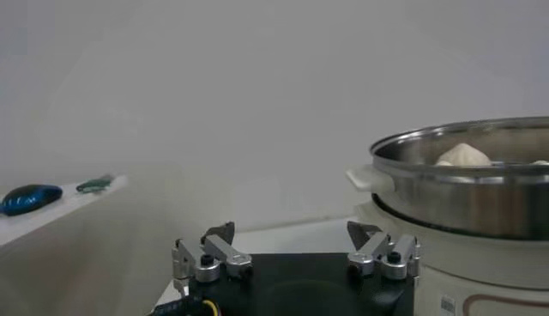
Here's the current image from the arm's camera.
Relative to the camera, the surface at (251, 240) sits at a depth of 68 cm.
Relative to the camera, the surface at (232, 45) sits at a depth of 63 cm.
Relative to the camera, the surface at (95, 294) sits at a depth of 79 cm.
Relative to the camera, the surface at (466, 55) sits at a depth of 63 cm.
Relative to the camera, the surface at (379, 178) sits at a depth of 36 cm.
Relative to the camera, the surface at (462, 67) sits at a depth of 64 cm.
